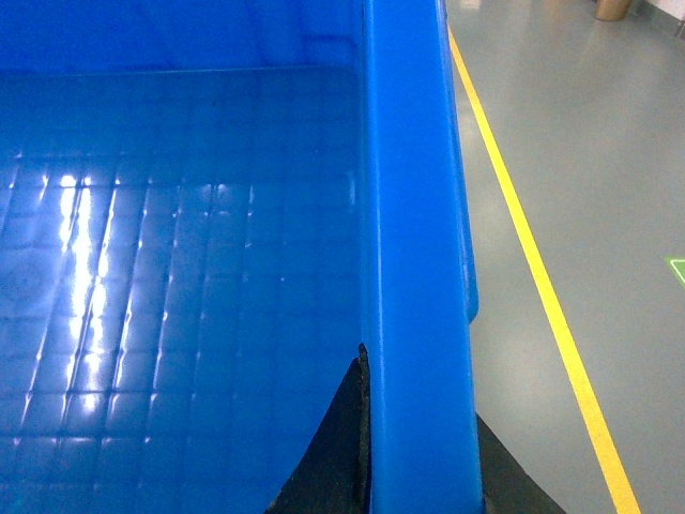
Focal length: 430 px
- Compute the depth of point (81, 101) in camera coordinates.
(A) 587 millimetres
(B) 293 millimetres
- B
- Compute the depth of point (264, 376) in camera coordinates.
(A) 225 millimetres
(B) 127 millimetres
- A
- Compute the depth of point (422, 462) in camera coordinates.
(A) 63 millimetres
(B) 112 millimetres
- A
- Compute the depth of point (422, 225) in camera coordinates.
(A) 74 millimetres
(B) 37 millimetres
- A
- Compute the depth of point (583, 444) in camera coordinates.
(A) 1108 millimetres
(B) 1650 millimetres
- A
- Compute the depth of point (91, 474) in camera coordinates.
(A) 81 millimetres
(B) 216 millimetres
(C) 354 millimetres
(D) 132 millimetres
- B
